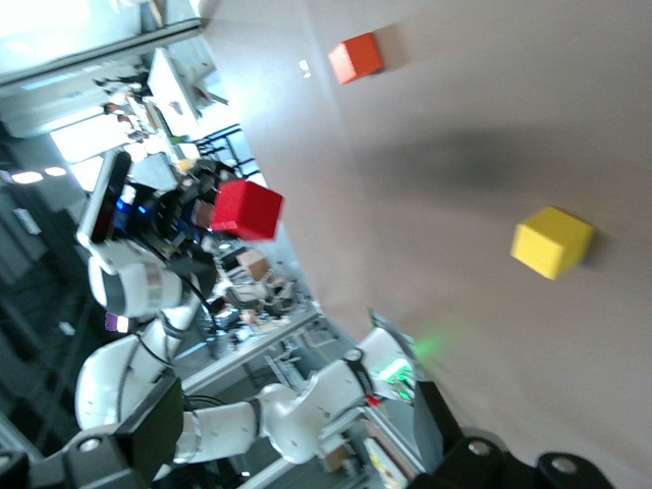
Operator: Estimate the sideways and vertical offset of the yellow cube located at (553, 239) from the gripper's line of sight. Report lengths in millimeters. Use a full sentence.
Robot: In its own frame, the gripper should go toward the yellow cube located at (553, 239) by 235 mm right and 40 mm up.
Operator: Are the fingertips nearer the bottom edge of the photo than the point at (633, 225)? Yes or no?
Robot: Yes.
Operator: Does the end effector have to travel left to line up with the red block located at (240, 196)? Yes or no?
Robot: Yes.
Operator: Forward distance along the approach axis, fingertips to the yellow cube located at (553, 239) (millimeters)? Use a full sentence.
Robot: Projected onto the approach axis, the distance from the fingertips to the yellow cube located at (553, 239) comes to 227 mm.
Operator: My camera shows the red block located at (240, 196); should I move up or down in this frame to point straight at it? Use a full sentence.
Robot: In the wrist camera image, pointing straight at the red block located at (240, 196) requires the gripper to move up.
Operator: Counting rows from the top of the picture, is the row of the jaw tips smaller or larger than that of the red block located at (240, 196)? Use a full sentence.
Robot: The row number is larger for the jaw tips.
